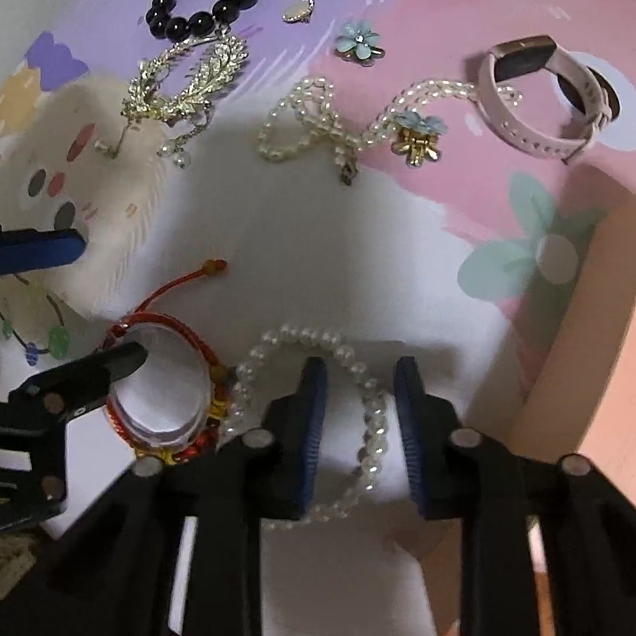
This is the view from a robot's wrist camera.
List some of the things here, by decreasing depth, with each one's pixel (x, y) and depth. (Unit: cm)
- pearl necklace: [310, 99]; 15.4 cm
- blue flower earring: [357, 42]; 14.8 cm
- small silver charm: [349, 170]; 14.6 cm
- blue flower earring: [417, 137]; 14.0 cm
- pink smart band: [510, 59]; 13.7 cm
- pearl necklace: [367, 475]; 12.3 cm

